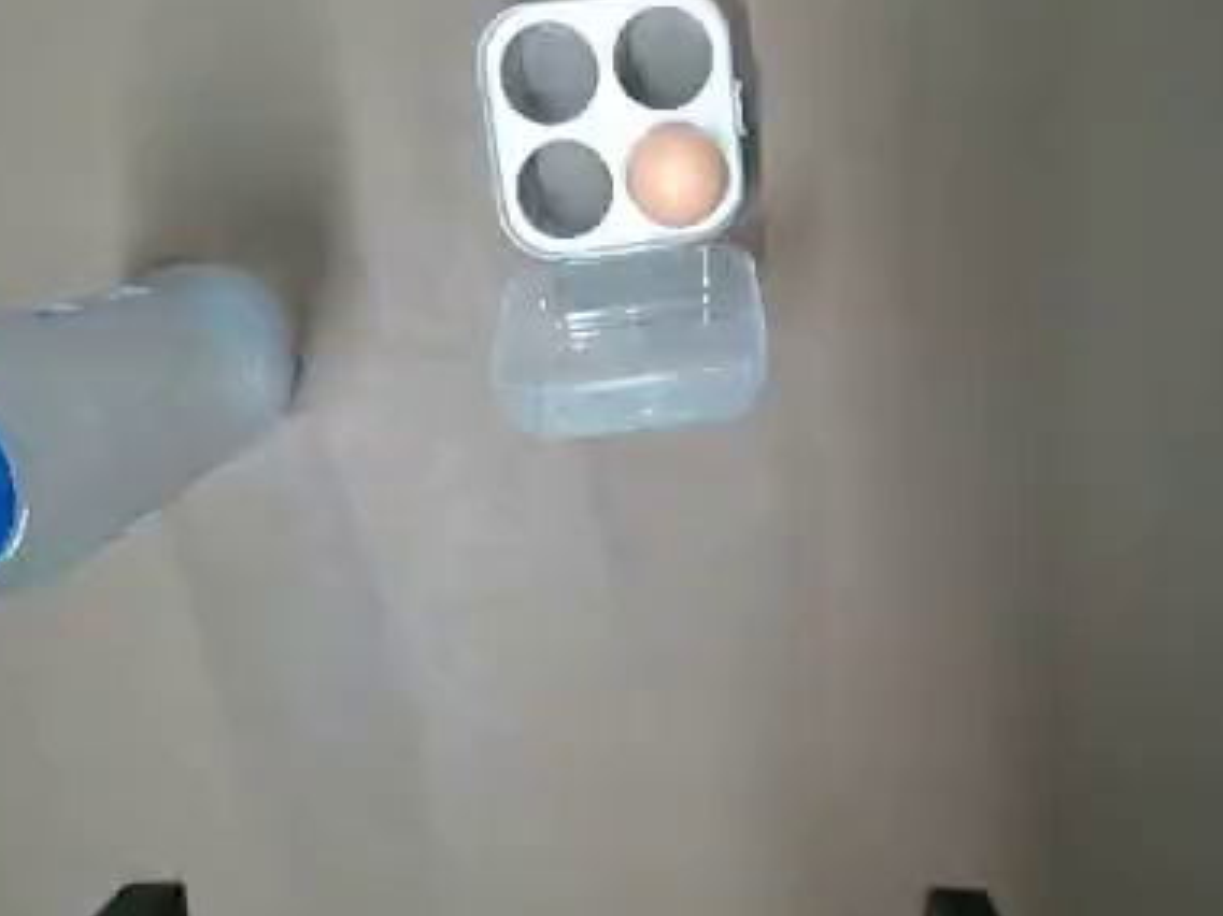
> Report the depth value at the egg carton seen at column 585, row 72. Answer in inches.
20.3
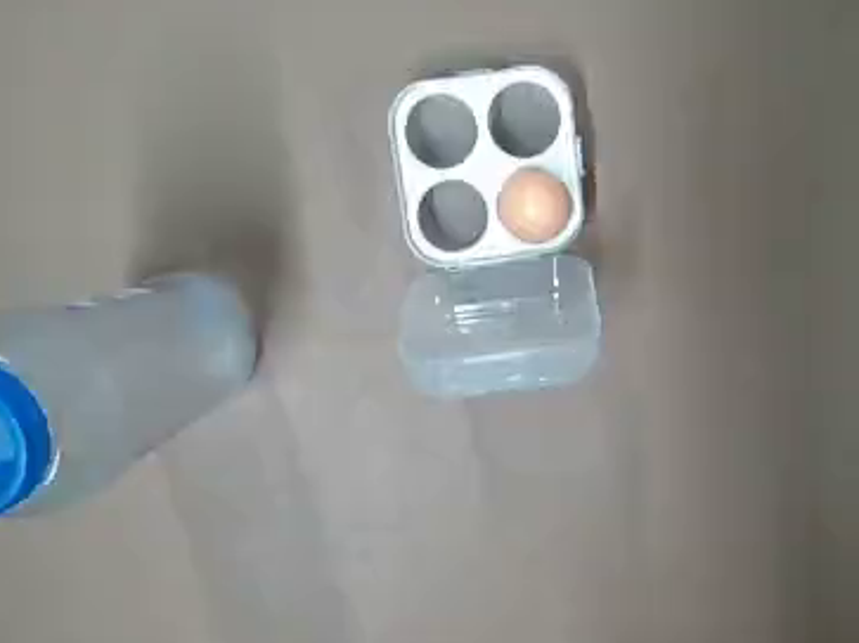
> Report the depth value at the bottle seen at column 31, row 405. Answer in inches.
13.6
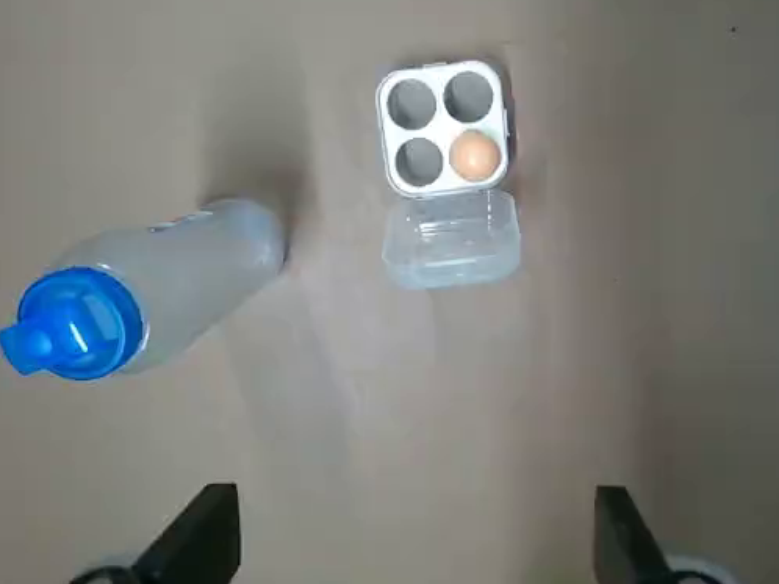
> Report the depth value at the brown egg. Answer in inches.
18.8
